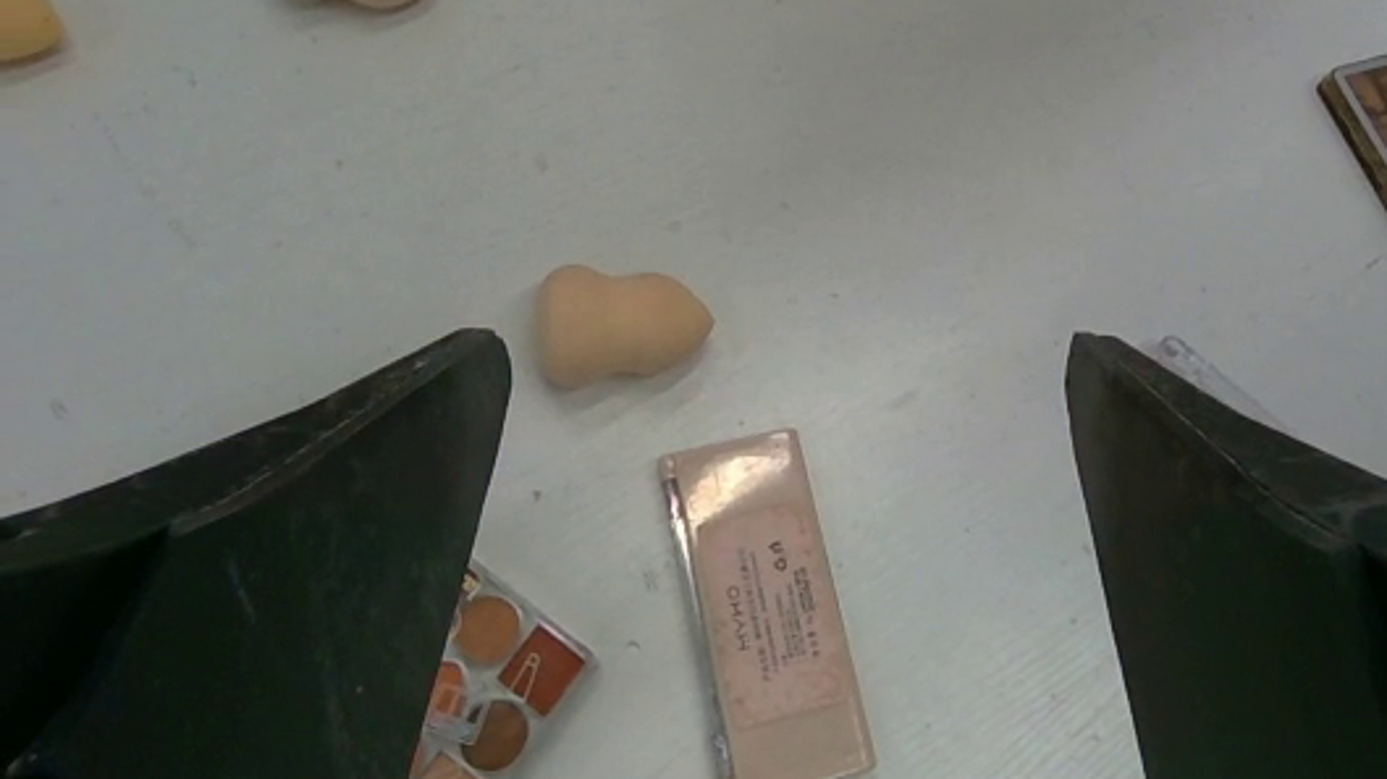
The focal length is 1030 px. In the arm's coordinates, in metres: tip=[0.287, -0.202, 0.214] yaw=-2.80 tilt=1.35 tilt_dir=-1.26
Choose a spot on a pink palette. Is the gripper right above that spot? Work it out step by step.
Pink palette: pixel (764, 615)
Where the gripper would land: (708, 568)
Offset right in the image: about 0.017 m
Offset up in the image: about -0.014 m
Image right, in the arm's axes = (cos(yaw), sin(yaw)) = (cos(-2.80), sin(-2.80)) = (-0.942, -0.335)
Image up, in the arm's axes = (-sin(yaw), cos(yaw)) = (0.335, -0.942)
Move = offset right * image right + offset up * image up = 0.017 * (-0.942, -0.335) + (-0.014) * (0.335, -0.942) = (-0.021, 0.007) m
New position = tip + move = (0.287, -0.202) + (-0.021, 0.007) = (0.266, -0.195) m
Length of the move = sqrt((-0.021)^2 + 0.007^2) = 0.022 m
Lined up (within 0.02 m)? 0.022 >= 0.02, so no
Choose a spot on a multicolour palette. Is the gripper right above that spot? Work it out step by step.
Multicolour palette: pixel (486, 704)
Where the gripper would land: (708, 568)
Offset right in the image: about -0.063 m
Offset up in the image: about -0.039 m
Image right, in the arm's axes = (cos(yaw), sin(yaw)) = (cos(-2.80), sin(-2.80)) = (-0.942, -0.335)
Image up, in the arm's axes = (-sin(yaw), cos(yaw)) = (0.335, -0.942)
Move = offset right * image right + offset up * image up = -0.063 * (-0.942, -0.335) + (-0.039) * (0.335, -0.942) = (0.046, 0.058) m
New position = tip + move = (0.287, -0.202) + (0.046, 0.058) = (0.333, -0.144) m
Length of the move = sqrt(0.046^2 + 0.058^2) = 0.074 m
Lined up (within 0.02 m)? 0.074 >= 0.02, so no
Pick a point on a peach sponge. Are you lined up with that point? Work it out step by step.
Peach sponge: pixel (622, 326)
Where the gripper would land: (708, 568)
Offset right in the image: about -0.032 m
Offset up in the image: about 0.068 m
Image right, in the arm's axes = (cos(yaw), sin(yaw)) = (cos(-2.80), sin(-2.80)) = (-0.942, -0.335)
Image up, in the arm's axes = (-sin(yaw), cos(yaw)) = (0.335, -0.942)
Move = offset right * image right + offset up * image up = -0.032 * (-0.942, -0.335) + 0.068 * (0.335, -0.942) = (0.053, -0.053) m
New position = tip + move = (0.287, -0.202) + (0.053, -0.053) = (0.340, -0.255) m
Length of the move = sqrt(0.053^2 + (-0.053)^2) = 0.075 m
Lined up (within 0.02 m)? 0.075 >= 0.02, so no
